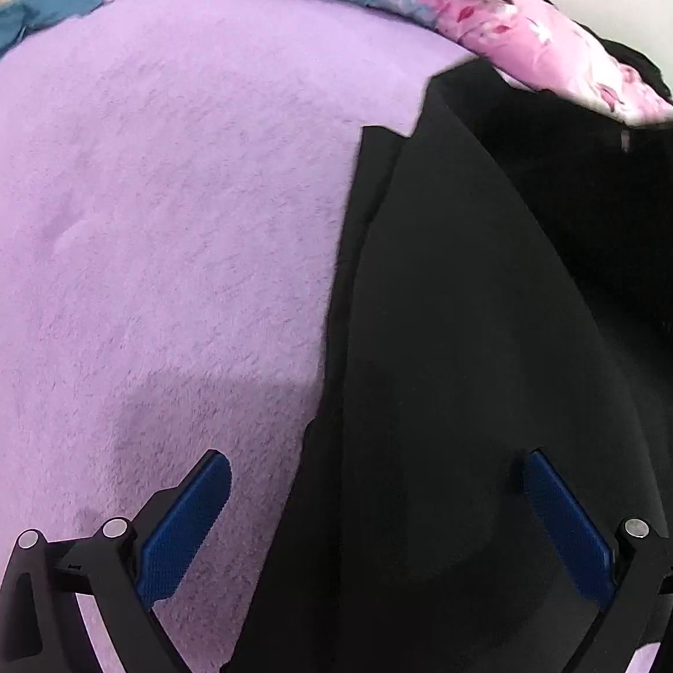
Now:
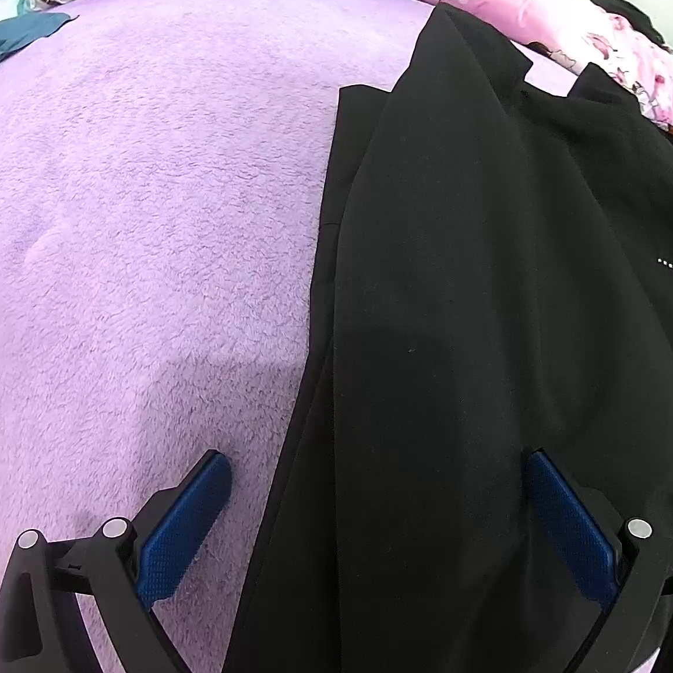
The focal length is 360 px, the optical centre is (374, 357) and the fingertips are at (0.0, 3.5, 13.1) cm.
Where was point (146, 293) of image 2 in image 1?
[181, 298]
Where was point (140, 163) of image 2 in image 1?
[176, 170]
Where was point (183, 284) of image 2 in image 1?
[216, 296]
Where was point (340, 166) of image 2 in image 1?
[359, 206]
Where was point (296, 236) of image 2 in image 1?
[316, 268]
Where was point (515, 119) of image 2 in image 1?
[526, 174]
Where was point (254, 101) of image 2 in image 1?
[283, 126]
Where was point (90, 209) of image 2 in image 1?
[127, 206]
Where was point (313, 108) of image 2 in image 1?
[336, 141]
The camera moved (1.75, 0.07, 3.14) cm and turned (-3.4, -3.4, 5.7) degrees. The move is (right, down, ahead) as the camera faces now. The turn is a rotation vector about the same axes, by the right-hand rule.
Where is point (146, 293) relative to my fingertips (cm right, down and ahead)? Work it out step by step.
Same point in image 1: (181, 298)
Lens distortion: too large to triangulate
Estimated depth ≈ 13.7 cm
Right of the camera ≈ -10.3 cm
Down from the camera ≈ -2.8 cm
From the fingertips = (right, down, depth) - fingertips = (-10.3, -2.8, 13.7) - (0.0, 3.5, 13.1) = (-10.3, -6.3, 0.6) cm
Between the fingers? no
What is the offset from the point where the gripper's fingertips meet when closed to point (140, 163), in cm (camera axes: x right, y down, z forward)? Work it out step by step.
Same point in image 1: (176, 170)
Lens distortion: too large to triangulate
Estimated depth ≈ 16.1 cm
Right of the camera ≈ -14.3 cm
Down from the camera ≈ -11.8 cm
From the fingertips = (right, down, depth) - fingertips = (-14.3, -11.8, 16.1) - (0.0, 3.5, 13.1) = (-14.3, -15.3, 3.0) cm
Between the fingers? no
